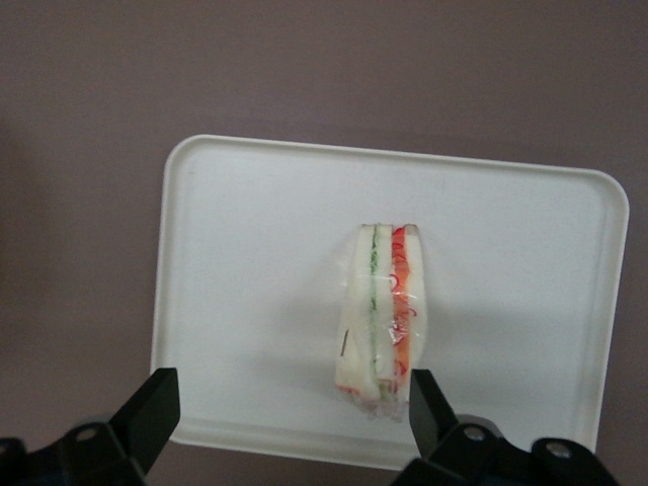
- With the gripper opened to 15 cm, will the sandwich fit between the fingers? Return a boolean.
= true
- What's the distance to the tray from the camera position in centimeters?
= 34
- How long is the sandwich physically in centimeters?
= 14
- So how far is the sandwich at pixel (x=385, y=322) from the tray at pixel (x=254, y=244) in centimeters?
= 13
